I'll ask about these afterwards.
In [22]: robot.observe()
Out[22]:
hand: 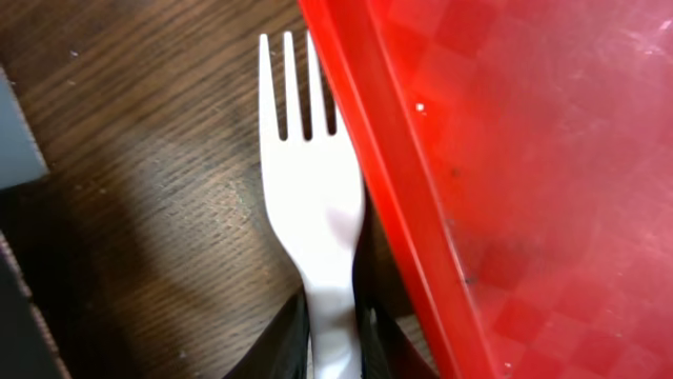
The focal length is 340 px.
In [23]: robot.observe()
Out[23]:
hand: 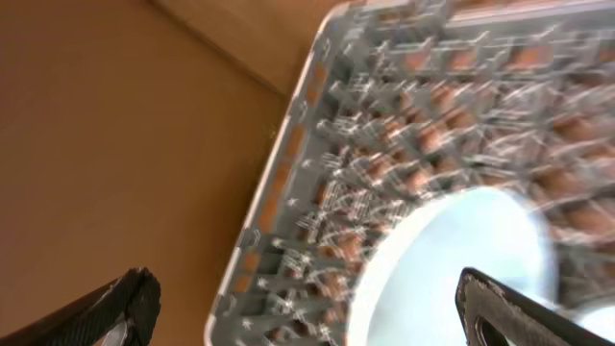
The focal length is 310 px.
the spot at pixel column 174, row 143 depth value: 48.6 centimeters.
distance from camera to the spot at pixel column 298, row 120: 44.4 centimeters.
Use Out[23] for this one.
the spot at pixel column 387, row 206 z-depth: 38.0 centimeters.
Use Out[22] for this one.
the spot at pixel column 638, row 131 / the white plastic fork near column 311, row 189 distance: 8.6 centimeters.
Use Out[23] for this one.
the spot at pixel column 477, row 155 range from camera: 33.2 centimeters.
